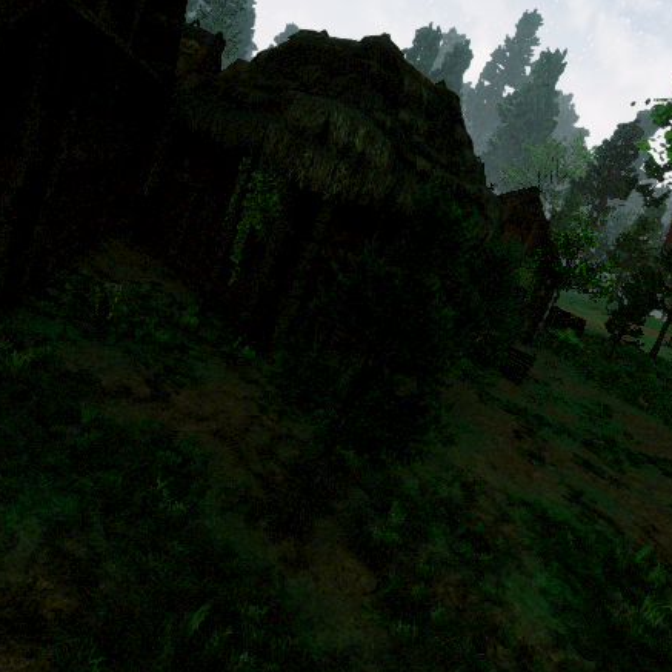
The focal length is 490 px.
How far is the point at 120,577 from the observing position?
3999 mm

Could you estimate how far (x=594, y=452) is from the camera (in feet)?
39.2

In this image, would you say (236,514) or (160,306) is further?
(160,306)

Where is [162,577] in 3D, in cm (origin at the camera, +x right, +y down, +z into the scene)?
(-133, 184, 407)

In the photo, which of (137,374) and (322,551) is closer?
(322,551)

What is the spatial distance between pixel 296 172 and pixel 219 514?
5.67 m

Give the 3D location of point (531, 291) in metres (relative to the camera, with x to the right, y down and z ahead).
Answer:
(6.85, -1.61, 16.80)

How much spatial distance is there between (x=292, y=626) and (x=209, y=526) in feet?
3.84

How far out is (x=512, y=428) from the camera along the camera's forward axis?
37.2 feet

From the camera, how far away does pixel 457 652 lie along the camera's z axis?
4525mm

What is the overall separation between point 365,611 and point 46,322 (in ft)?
17.3

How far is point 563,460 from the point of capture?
10670mm

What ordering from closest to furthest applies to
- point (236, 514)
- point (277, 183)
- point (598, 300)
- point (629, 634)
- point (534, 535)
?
point (236, 514) → point (629, 634) → point (534, 535) → point (277, 183) → point (598, 300)

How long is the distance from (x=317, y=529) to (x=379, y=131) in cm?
670

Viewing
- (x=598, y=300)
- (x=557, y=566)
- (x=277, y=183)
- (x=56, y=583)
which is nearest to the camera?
(x=56, y=583)

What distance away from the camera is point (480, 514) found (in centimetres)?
696

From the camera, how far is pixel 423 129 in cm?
1027

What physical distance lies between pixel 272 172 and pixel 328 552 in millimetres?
6972

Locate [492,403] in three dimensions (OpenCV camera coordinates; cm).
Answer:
(394, 164, 1231)

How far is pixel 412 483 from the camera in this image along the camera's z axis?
700 centimetres

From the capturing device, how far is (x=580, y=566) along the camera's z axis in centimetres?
669

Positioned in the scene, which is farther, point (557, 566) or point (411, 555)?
point (557, 566)

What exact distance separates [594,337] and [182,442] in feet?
106
